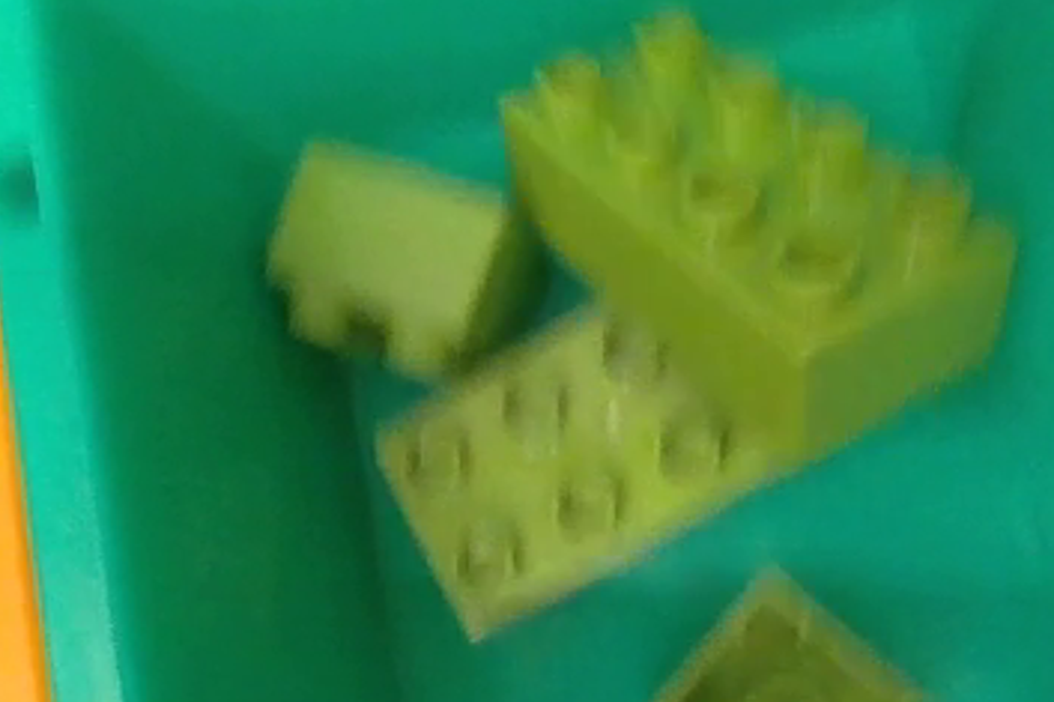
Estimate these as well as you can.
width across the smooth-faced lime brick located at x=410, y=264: 3.7cm
